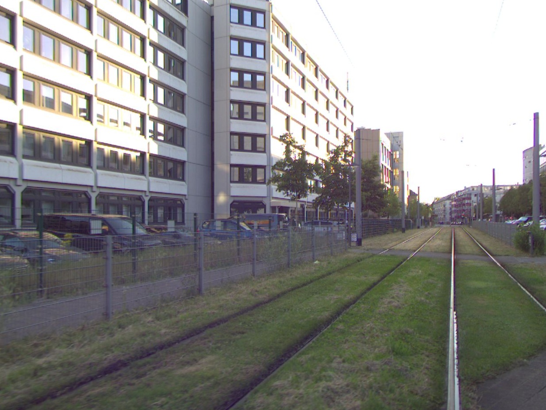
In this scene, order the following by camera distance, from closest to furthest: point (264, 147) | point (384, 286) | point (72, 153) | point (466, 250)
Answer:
point (384, 286)
point (466, 250)
point (72, 153)
point (264, 147)

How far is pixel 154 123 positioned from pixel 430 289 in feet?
111

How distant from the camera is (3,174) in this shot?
2501cm

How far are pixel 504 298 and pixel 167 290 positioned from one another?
21.3 feet

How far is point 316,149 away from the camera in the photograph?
61.3 m

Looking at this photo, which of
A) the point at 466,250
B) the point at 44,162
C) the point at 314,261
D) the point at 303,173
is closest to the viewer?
the point at 314,261

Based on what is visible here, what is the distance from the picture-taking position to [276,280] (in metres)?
10.2

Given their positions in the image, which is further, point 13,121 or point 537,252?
point 13,121

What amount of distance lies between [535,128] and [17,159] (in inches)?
1120

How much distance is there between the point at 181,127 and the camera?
4262 cm

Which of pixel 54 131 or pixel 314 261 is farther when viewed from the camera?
pixel 54 131

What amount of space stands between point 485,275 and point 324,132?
55.4 m

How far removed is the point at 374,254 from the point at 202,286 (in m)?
11.3

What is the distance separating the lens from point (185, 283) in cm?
856

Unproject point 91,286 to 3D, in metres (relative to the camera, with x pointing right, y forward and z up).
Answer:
(-3.92, 9.38, -1.71)

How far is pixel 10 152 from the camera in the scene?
25.9 metres

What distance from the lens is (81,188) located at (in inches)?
1206

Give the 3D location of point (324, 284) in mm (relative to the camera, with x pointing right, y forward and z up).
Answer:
(1138, 9817, -1709)

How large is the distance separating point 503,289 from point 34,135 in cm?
2758

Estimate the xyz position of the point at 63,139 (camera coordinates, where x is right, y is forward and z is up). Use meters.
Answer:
(-14.33, 29.82, 4.30)

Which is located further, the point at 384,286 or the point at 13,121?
the point at 13,121

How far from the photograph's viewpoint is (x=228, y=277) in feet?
33.2

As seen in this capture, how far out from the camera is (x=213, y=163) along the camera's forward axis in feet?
155
